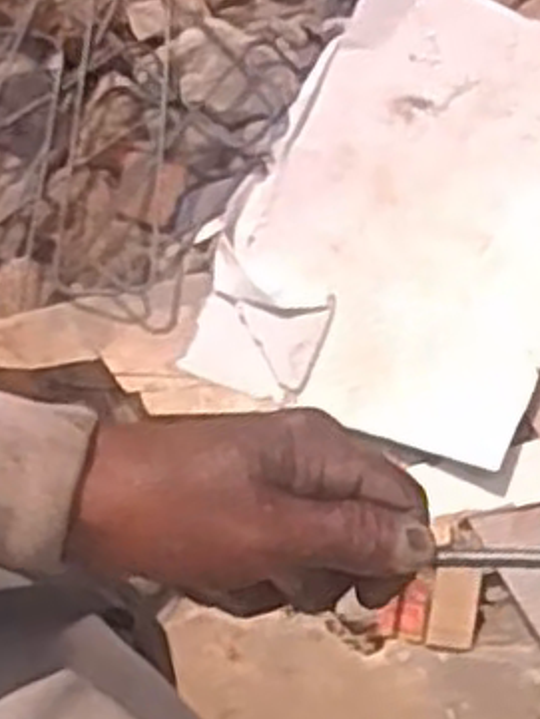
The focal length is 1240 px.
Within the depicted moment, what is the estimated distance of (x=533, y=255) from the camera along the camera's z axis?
1.527m

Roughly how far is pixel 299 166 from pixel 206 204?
127mm

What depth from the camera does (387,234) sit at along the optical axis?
1556mm

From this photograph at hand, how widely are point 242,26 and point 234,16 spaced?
17 millimetres

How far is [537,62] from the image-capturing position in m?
1.589

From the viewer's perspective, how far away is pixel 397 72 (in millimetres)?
1593

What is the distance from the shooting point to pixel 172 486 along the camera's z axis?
40.9 centimetres

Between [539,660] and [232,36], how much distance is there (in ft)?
2.805

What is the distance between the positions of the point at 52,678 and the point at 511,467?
1.039 m

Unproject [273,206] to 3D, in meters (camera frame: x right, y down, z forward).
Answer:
(0.006, -0.191, 1.562)

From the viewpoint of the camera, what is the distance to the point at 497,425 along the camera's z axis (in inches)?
57.08

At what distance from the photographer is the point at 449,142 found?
62.03 inches

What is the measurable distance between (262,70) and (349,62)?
0.371 ft

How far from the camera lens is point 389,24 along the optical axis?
1606 millimetres

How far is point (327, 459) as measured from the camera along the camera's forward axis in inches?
16.89

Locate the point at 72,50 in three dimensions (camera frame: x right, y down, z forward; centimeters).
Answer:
(-24.9, -39.2, 161.4)

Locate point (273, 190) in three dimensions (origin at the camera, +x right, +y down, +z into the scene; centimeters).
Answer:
(0.6, -21.0, 155.8)
